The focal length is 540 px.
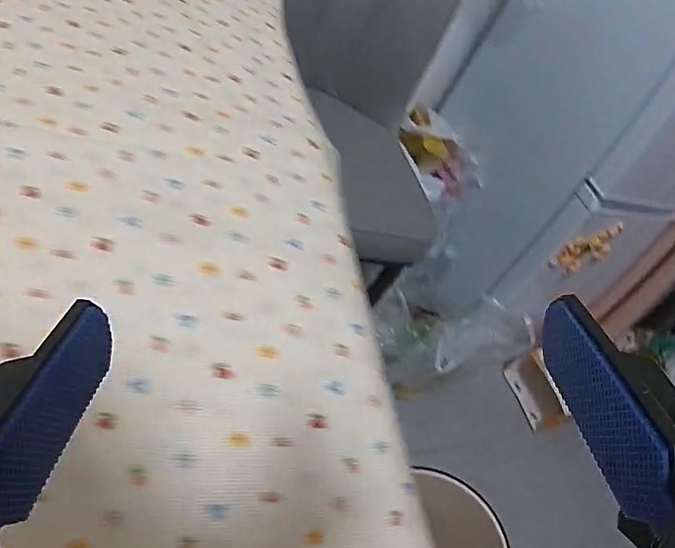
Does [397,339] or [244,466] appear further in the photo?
[397,339]

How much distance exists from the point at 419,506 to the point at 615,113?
3.109 ft

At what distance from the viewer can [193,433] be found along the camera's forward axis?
20.5 centimetres

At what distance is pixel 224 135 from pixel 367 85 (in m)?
0.772

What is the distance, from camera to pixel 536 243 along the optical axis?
3.654 ft

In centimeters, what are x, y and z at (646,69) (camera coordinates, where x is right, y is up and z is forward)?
(59.1, 35.4, 85.2)

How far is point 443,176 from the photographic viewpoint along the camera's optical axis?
1.281 metres

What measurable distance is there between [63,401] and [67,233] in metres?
0.164

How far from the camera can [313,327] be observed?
268 mm

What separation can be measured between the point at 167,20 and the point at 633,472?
43.3 centimetres

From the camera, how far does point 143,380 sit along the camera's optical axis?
0.683ft

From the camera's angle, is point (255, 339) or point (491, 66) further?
point (491, 66)

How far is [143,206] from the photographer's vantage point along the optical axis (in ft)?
0.864

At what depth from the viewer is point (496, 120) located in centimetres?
120.1

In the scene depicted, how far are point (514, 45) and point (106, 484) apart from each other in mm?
1233

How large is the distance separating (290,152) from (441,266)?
1.002m

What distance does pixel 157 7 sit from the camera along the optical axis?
395mm

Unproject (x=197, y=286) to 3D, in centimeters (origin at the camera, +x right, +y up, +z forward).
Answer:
(-6.5, -0.7, 25.0)

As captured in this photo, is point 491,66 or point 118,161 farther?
point 491,66

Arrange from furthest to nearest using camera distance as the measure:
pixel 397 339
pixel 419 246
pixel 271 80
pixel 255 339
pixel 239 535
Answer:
pixel 397 339 → pixel 419 246 → pixel 271 80 → pixel 255 339 → pixel 239 535

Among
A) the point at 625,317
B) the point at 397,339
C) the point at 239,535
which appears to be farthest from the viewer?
the point at 625,317

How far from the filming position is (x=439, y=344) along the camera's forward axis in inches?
42.27

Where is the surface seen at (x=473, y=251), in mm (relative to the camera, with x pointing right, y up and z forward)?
(323, 46, 1269)
